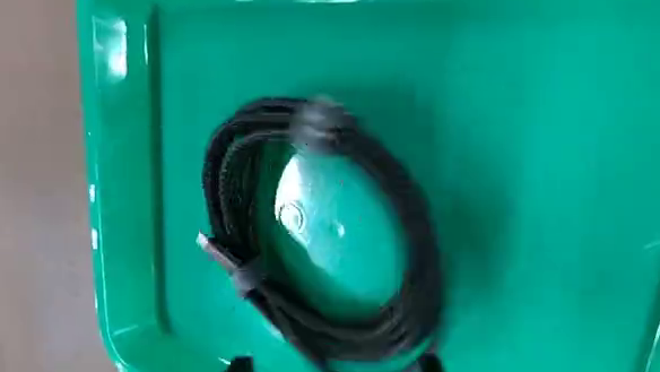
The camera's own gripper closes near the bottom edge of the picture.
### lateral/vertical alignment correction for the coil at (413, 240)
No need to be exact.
Right by 3 cm; up by 4 cm.

